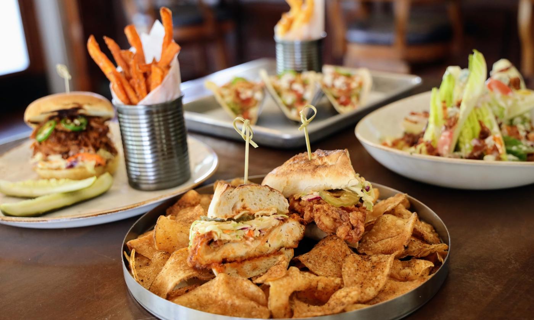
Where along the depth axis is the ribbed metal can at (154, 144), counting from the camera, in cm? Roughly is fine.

88 centimetres

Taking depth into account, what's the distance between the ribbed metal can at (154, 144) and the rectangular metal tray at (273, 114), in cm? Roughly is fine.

41 centimetres

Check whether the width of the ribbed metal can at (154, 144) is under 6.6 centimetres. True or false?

False

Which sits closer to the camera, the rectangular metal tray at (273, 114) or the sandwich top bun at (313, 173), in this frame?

The sandwich top bun

